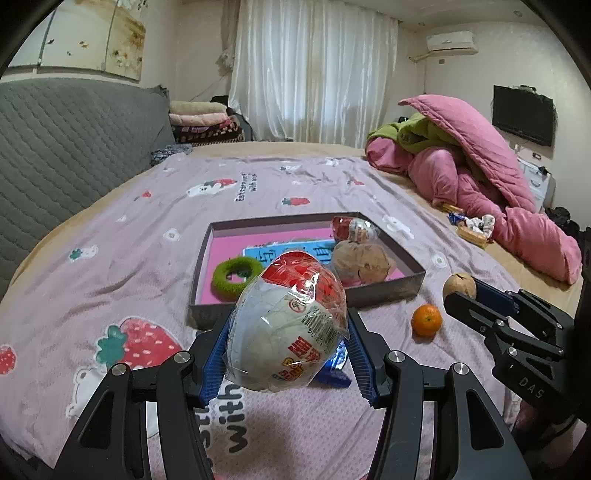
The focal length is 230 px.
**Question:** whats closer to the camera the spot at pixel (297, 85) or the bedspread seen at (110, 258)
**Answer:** Pretty sure it's the bedspread seen at (110, 258).

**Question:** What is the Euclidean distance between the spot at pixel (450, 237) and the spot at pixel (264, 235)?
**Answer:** Roughly 40.5 centimetres.

